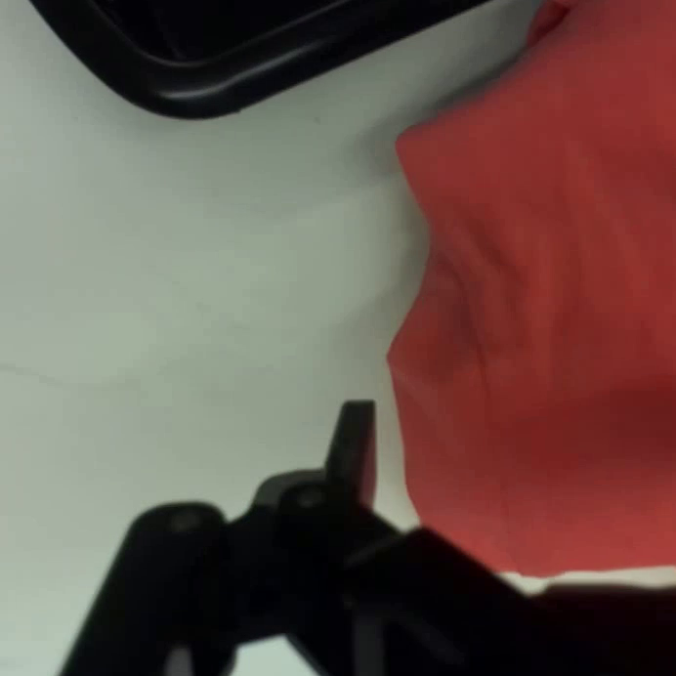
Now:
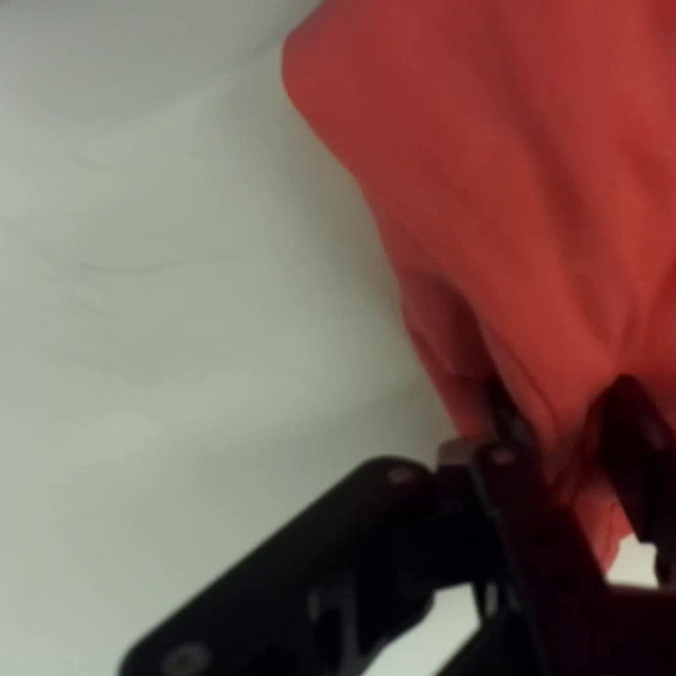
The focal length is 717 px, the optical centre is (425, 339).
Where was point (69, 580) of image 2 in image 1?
hidden
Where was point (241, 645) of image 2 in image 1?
on the gripper
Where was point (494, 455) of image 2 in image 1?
on the gripper
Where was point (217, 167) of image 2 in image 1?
[341, 260]
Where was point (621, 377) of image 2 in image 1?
moved
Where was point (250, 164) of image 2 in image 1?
[367, 260]
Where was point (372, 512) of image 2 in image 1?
on the gripper
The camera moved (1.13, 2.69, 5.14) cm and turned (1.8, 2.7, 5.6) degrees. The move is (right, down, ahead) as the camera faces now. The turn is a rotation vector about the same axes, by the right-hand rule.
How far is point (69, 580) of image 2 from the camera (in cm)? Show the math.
In image 1: hidden, so can't triangulate
Depth ≈ 18.5 cm
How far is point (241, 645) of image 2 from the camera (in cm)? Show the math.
In image 1: it moves with the camera, so can't triangulate
Depth ≈ 8.5 cm
